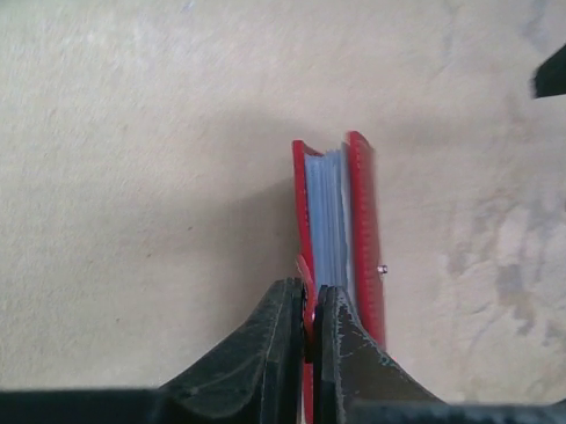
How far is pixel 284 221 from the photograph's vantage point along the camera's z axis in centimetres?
23.5

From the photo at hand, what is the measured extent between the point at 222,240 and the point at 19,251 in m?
0.076

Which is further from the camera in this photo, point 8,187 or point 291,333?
point 8,187

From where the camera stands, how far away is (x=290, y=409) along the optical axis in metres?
0.095

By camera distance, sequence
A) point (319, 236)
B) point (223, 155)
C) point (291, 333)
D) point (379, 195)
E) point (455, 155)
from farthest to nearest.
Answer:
point (455, 155)
point (379, 195)
point (223, 155)
point (319, 236)
point (291, 333)

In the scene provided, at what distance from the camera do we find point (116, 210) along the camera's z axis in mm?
206

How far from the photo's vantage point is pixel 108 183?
0.673ft

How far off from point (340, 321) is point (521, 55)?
28.1 centimetres

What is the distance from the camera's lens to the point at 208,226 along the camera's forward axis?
0.724ft

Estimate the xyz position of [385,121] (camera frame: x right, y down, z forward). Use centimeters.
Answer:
(5.5, -4.9, 26.3)

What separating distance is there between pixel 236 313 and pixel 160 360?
0.036m

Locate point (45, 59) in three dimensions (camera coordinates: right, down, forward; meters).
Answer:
(-0.089, -0.058, 0.198)

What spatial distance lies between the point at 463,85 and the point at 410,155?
0.203ft

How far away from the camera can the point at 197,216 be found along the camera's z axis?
219 mm

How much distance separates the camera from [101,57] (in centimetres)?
20.6

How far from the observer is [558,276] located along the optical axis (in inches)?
12.46

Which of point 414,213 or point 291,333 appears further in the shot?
point 414,213

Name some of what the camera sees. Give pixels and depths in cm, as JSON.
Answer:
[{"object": "card holder", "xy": [362, 232], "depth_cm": 16.5}]
